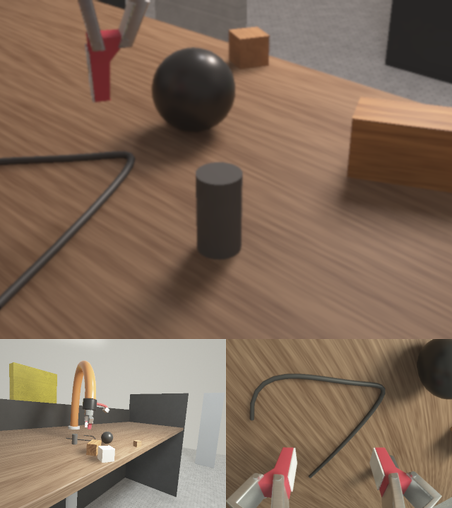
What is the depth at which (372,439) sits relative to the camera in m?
0.205

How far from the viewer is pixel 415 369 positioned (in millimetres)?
155

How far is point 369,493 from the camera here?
11.26 inches

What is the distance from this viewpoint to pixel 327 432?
19.1 centimetres

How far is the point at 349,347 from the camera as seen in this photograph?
0.450ft

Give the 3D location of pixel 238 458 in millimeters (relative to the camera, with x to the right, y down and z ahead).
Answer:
(-148, 54, 204)

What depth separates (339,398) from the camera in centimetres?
16.7

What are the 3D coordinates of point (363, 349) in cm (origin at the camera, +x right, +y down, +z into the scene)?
(2.4, -6.9, 14.0)

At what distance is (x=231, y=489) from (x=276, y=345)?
0.286 meters

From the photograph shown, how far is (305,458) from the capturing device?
21.2 centimetres

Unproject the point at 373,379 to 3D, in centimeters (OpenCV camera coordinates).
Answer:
(3.6, -4.5, 15.8)

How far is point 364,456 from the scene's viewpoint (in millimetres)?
222

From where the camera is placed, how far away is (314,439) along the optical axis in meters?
0.194
